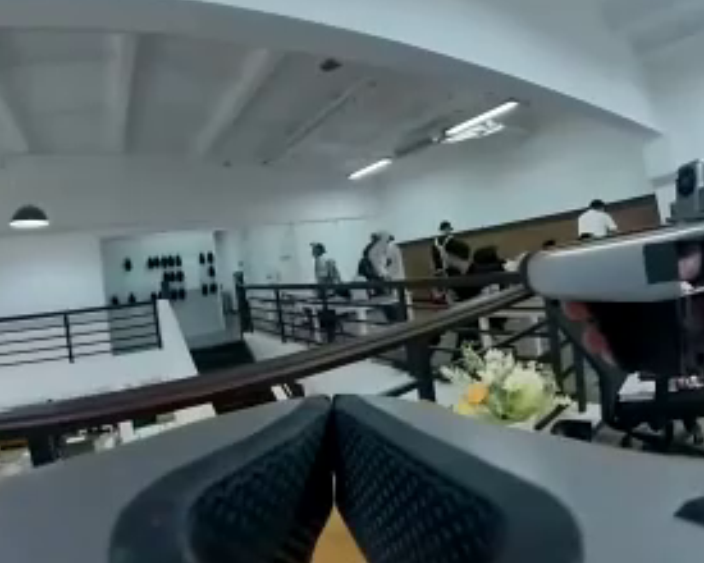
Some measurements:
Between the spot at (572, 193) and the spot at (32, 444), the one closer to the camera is the spot at (32, 444).
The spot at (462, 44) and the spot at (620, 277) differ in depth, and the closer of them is the spot at (620, 277).
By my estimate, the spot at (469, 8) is 200 cm from the camera.
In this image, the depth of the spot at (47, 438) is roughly 84 cm.
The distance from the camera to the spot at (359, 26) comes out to 145 cm.
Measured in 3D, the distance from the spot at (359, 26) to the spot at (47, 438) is 186 cm.
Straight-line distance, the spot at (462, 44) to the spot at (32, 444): 252 cm.
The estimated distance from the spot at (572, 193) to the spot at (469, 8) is 483 cm.
